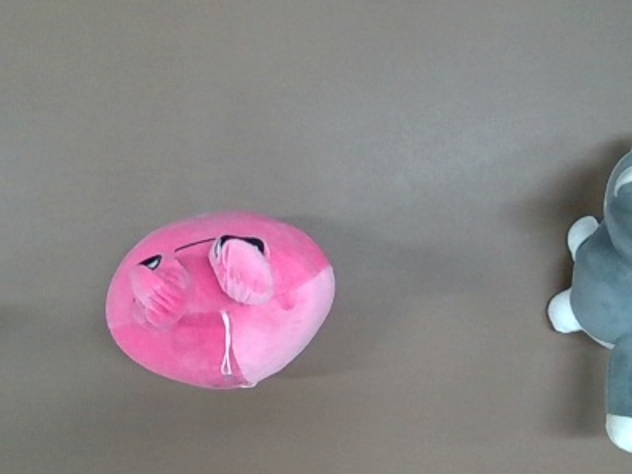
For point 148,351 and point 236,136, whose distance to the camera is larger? point 236,136
